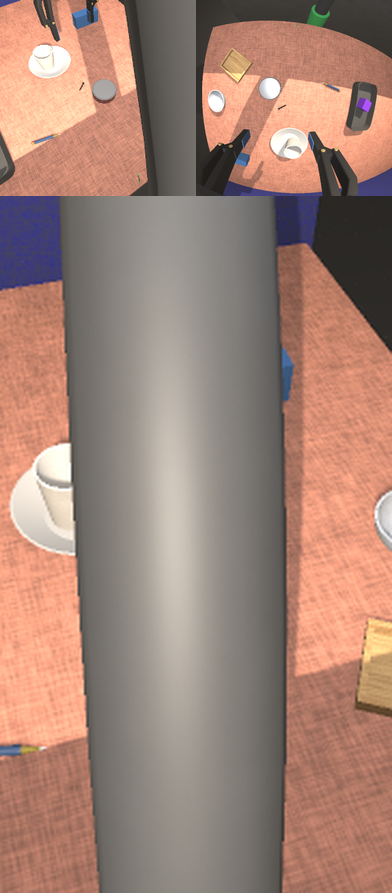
Q: I need to know: is the cup at (x=292, y=149) nearer the camera than the spot at (x=387, y=53) is? Answer yes or no.
A: yes
Q: Give the depth of the pen at (x=332, y=87) relative to the camera. Report lengths in inches. Tell me briefly.
A: 15.8 inches.
Q: I want to know how far the can at (x=269, y=88) is from the camera. Report lengths in inches. Tell me briefly.
A: Somewhere near 14.1 inches.
